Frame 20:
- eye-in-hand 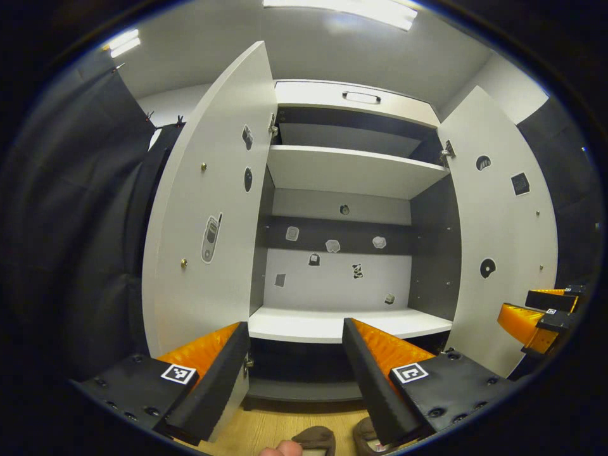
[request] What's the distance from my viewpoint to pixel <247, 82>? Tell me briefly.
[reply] It's roughly 217 millimetres from the lens.
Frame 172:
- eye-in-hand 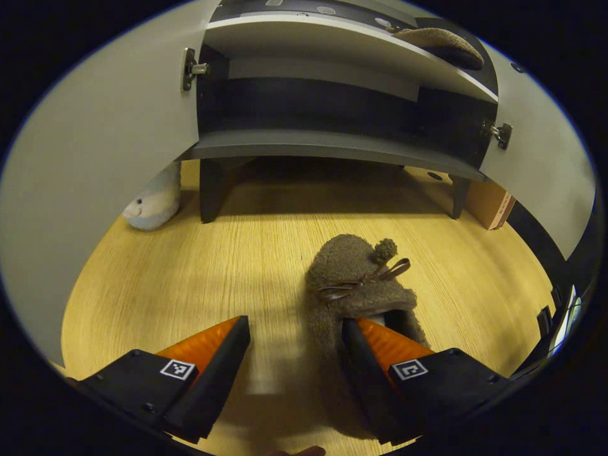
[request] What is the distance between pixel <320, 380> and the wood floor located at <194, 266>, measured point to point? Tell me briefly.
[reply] ~206 millimetres
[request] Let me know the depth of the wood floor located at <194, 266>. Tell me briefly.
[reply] Somewhere near 223 millimetres.
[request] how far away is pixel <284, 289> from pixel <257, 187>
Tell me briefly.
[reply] Somewhere around 234 millimetres.
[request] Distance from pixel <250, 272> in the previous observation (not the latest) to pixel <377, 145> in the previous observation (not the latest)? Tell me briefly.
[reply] It's about 613 millimetres.
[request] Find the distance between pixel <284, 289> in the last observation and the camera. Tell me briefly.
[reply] The camera is 215 millimetres from pixel <284, 289> in the last observation.
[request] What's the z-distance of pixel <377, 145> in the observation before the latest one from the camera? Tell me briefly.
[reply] About 623 millimetres from the camera.
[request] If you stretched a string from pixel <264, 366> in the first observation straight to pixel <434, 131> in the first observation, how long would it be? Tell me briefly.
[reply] About 927 millimetres, straight-line.
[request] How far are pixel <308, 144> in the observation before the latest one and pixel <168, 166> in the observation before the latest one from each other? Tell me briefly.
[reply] Roughly 638 millimetres.
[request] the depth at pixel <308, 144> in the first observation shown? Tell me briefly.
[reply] Maybe 675 millimetres.
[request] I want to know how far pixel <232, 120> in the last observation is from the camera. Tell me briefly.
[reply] 301 millimetres, roughly.
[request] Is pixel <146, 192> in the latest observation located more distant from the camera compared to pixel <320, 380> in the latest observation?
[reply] Yes
